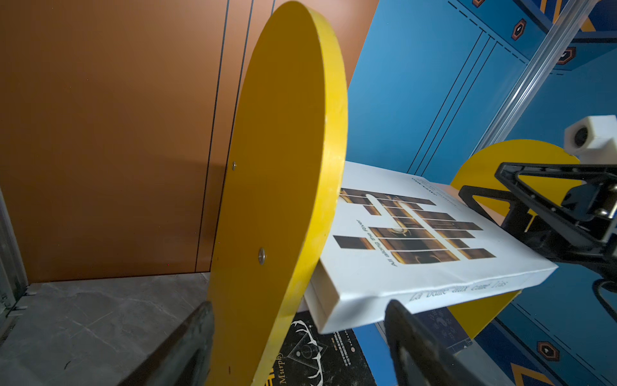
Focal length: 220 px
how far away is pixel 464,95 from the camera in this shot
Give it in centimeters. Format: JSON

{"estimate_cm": 62.8}

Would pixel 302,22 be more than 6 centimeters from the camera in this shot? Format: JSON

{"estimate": true}

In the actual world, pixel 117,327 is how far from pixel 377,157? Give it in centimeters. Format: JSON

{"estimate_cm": 70.8}

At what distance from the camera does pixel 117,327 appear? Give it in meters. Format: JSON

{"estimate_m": 0.426}

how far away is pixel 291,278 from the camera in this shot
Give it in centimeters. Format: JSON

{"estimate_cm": 10.7}

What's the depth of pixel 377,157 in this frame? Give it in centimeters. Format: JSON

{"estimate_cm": 63.2}

